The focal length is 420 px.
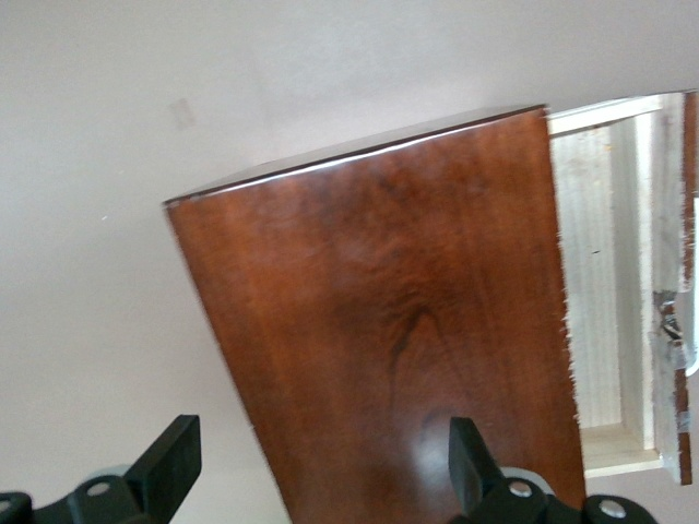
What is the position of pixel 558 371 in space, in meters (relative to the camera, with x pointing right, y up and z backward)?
(0.150, -0.077, -0.307)

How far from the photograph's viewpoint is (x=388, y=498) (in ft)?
1.182

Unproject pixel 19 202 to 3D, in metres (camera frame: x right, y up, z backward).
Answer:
(-0.413, 0.079, -0.519)

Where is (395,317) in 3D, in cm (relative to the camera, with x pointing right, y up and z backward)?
(3.1, -3.6, -30.2)

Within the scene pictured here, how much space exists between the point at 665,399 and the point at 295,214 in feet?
1.100

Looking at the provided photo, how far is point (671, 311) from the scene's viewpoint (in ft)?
1.040

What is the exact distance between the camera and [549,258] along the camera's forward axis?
0.279 meters

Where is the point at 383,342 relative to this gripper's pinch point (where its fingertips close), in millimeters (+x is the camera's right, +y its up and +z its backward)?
(33, 7, -145)

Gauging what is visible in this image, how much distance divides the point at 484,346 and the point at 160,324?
1.434 feet

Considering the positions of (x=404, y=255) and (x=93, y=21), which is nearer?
(x=404, y=255)

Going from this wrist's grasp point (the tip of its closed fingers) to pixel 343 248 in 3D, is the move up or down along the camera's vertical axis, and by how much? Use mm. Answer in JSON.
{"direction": "up", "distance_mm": 75}

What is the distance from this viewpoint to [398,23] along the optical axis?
424mm

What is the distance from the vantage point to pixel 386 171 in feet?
0.882

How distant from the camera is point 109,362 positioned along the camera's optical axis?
1.934 ft

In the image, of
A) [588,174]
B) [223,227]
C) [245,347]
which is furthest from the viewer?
[588,174]

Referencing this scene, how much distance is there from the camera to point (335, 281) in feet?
0.970

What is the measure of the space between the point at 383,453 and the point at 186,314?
33.5 centimetres

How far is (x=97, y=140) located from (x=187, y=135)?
10.8 cm

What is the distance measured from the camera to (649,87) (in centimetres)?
42.7

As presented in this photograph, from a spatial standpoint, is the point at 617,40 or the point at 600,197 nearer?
the point at 600,197

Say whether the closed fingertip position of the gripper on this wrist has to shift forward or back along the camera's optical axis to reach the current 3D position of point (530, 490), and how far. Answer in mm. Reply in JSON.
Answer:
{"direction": "back", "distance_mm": 63}

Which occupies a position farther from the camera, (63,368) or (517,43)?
(63,368)

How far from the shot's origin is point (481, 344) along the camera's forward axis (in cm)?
30.4

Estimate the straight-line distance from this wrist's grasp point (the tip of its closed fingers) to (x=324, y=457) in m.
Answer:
0.210

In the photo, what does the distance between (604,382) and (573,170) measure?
21.0 centimetres

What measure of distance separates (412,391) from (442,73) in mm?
321

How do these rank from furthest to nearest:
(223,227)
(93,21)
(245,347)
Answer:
(93,21), (245,347), (223,227)
